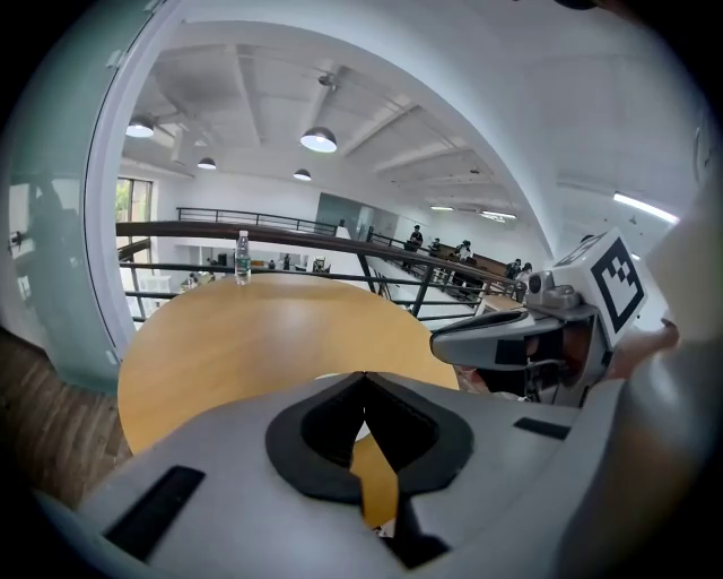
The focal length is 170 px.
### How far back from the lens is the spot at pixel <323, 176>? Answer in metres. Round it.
5.5 m

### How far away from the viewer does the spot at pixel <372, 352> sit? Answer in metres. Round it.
0.5 m

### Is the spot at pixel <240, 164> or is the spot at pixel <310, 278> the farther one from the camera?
The spot at pixel <240, 164>

